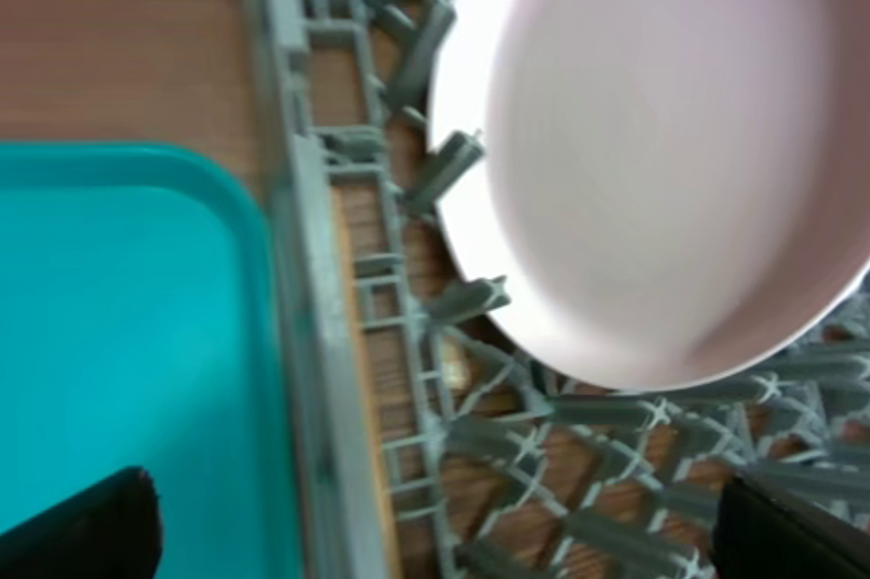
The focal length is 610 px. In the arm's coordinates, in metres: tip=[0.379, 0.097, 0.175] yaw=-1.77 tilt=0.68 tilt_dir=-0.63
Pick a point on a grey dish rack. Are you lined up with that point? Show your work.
Grey dish rack: pixel (332, 4)
Spot straight below the gripper: (349, 453)
Gap right in the image ≈ 0.001 m
Gap up in the image ≈ 0.193 m
Image right, in the arm's axes = (cos(yaw), sin(yaw)) = (cos(-1.77), sin(-1.77)) = (-0.198, -0.980)
Image up, in the arm's axes = (-sin(yaw), cos(yaw)) = (0.980, -0.198)
Move = gap right * image right + gap up * image up = 0.001 * (-0.198, -0.980) + 0.193 * (0.980, -0.198) = (0.189, -0.039) m
Target = tip + move = (0.379, 0.097) + (0.189, -0.039) = (0.568, 0.058) m
Distance to move = sqrt(0.189^2 + (-0.039)^2) = 0.193 m
Lined up (within 0.02 m)? 0.193 >= 0.02, so no
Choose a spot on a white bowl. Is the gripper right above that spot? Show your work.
White bowl: pixel (699, 90)
Spot straight below the gripper: (349, 453)
Gap right in the image ≈ 0.119 m
Gap up in the image ≈ 0.123 m
Image right, in the arm's axes = (cos(yaw), sin(yaw)) = (cos(-1.77), sin(-1.77)) = (-0.198, -0.980)
Image up, in the arm's axes = (-sin(yaw), cos(yaw)) = (0.980, -0.198)
Move = gap right * image right + gap up * image up = 0.119 * (-0.198, -0.980) + 0.123 * (0.980, -0.198) = (0.097, -0.141) m
Target = tip + move = (0.379, 0.097) + (0.097, -0.141) = (0.476, -0.044) m
Distance to move = sqrt(0.097^2 + (-0.141)^2) = 0.171 m
Lined up (within 0.02 m)? 0.171 >= 0.02, so no
